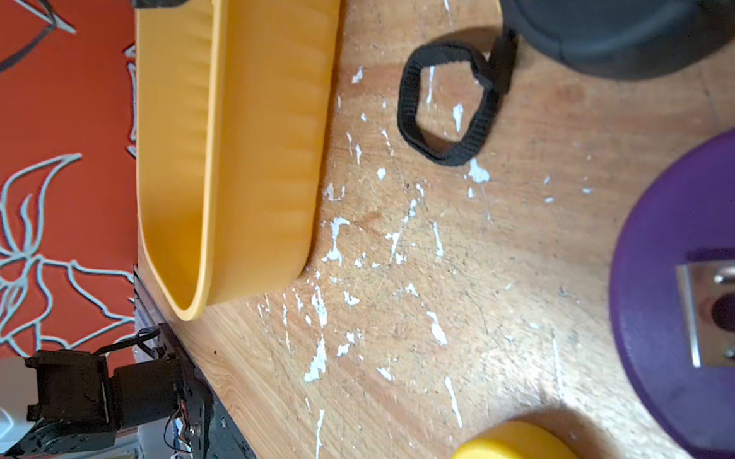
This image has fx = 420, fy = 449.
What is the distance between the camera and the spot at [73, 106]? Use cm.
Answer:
68.1 cm
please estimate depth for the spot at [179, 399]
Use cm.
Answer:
48.4 cm
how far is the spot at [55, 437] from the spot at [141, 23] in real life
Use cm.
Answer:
34.2 cm
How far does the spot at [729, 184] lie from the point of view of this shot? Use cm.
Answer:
7.4 cm
